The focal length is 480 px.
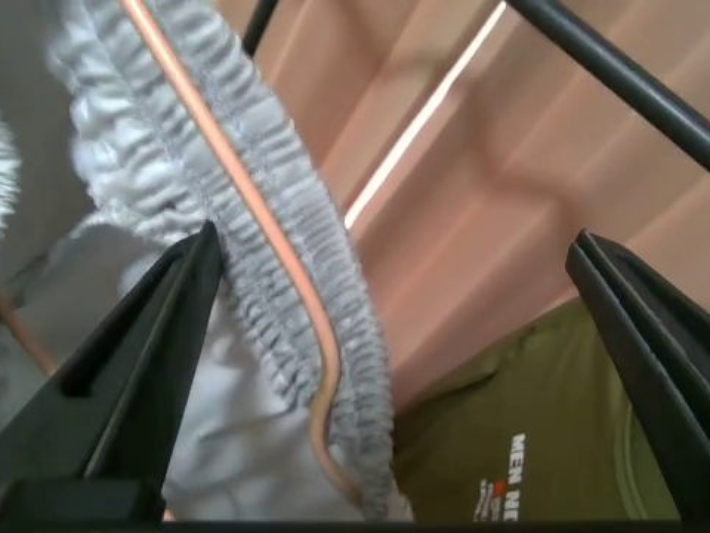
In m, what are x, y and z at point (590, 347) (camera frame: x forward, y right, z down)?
(0.471, 0.233, 0.080)

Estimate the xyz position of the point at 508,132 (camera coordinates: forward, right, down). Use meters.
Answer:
(0.511, 0.163, -0.142)

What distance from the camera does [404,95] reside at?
0.578 m

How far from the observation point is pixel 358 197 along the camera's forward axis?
0.691 meters

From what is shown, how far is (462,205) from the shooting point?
1.919 ft

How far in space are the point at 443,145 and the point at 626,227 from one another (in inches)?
8.39

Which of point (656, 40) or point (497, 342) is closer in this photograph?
point (656, 40)

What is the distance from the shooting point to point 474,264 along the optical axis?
0.600 meters

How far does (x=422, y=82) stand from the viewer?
567mm

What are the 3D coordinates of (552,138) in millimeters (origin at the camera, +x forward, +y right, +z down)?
(503, 208, -134)

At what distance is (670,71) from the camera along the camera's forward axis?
42.8 centimetres

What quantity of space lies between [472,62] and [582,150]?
0.488 feet

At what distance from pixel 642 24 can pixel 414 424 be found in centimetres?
53.2

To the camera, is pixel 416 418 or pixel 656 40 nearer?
pixel 656 40

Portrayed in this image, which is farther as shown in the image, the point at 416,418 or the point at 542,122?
the point at 416,418

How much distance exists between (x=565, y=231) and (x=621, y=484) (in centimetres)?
27.5

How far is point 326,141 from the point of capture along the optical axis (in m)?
0.638

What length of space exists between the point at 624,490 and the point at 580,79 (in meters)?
0.367

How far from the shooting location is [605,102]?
1.529 feet

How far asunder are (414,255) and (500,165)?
0.161 m

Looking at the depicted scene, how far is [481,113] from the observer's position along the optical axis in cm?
51.2
